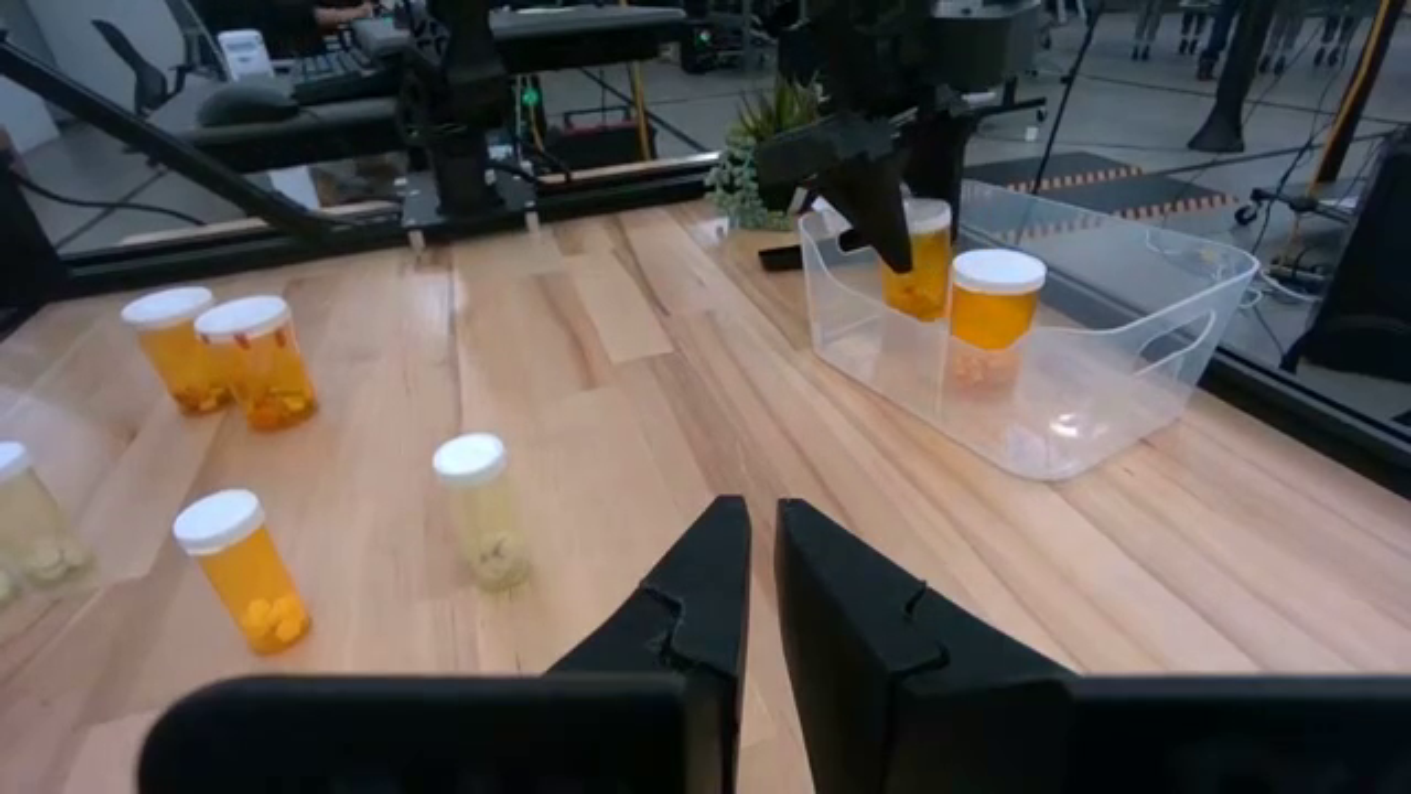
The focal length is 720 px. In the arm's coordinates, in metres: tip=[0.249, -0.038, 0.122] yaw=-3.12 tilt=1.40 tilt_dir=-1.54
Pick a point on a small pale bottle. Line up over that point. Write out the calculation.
Small pale bottle: pixel (472, 459)
Where the gripper would land: below the picture
Error right in the picture ≈ -0.103 m
Error up in the picture ≈ 0.139 m
Picture right, in the arm's axes = (cos(yaw), sin(yaw)) = (cos(-3.12), sin(-3.12)) = (-1.000, -0.022)
Picture up, in the arm's axes = (-sin(yaw), cos(yaw)) = (0.022, -1.000)
Move = error right × picture right + error up × picture up = -0.103 × (-1.000, -0.022) + 0.139 × (0.022, -1.000) = (0.106, -0.137) m
New position = tip + move = (0.249, -0.038) + (0.106, -0.137) = (0.355, -0.175) m
Distance to move = √(0.106² + (-0.137)²) = 0.173 m
Lined up to begin with (within 0.02 m)? 0.173 ≥ 0.02, so no
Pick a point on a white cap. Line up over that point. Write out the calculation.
White cap: pixel (223, 519)
Where the gripper would land: below the picture
Error right in the picture ≈ -0.184 m
Error up in the picture ≈ 0.109 m
Picture right, in the arm's axes = (cos(yaw), sin(yaw)) = (cos(-3.12), sin(-3.12)) = (-1.000, -0.022)
Picture up, in the arm's axes = (-sin(yaw), cos(yaw)) = (0.022, -1.000)
Move = error right × picture right + error up × picture up = -0.184 × (-1.000, -0.022) + 0.109 × (0.022, -1.000) = (0.186, -0.105) m
New position = tip + move = (0.249, -0.038) + (0.186, -0.105) = (0.435, -0.143) m
Distance to move = √(0.186² + (-0.105)²) = 0.214 m
Lined up to begin with (within 0.02 m)? 0.214 ≥ 0.02, so no
